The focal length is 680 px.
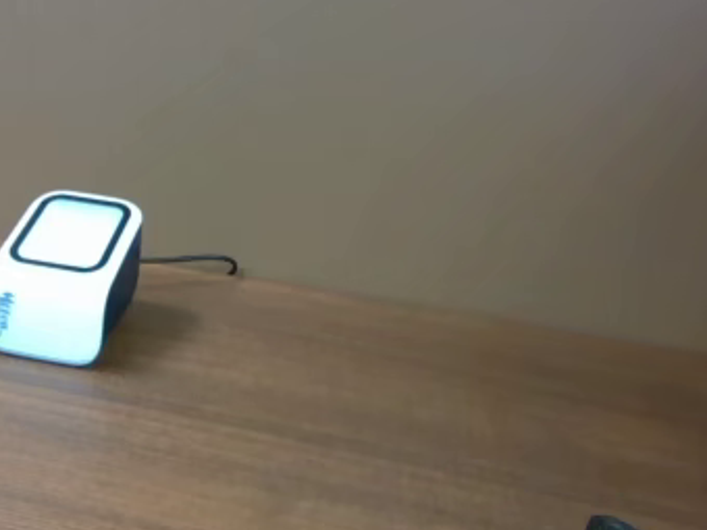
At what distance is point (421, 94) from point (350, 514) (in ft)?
1.145

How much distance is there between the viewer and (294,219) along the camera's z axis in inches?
24.23

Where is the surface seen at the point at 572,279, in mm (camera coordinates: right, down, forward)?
(190, 14, 629)

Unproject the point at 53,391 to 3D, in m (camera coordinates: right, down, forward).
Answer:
(-0.196, 0.083, 0.415)

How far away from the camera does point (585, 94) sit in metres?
0.572

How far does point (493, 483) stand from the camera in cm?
41.8

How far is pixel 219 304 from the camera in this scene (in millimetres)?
570

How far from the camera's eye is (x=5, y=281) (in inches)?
16.98

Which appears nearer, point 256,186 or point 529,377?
point 529,377

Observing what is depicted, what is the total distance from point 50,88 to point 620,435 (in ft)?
1.768

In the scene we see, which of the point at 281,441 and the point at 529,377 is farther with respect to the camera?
the point at 529,377

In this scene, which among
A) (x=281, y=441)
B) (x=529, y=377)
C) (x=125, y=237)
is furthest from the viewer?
(x=529, y=377)

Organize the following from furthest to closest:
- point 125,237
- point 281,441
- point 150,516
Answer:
point 125,237 → point 281,441 → point 150,516

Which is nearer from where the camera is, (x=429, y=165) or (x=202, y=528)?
(x=202, y=528)

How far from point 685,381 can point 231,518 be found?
1.350ft

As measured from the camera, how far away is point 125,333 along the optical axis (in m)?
0.499

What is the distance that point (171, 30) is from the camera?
0.559 metres

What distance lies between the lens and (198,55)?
56.5 cm

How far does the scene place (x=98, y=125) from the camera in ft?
1.931

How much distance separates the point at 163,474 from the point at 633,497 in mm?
285

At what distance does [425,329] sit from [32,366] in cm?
32.2

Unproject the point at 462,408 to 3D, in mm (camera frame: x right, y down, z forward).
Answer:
(75, 102, 488)

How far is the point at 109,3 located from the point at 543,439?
1.575ft
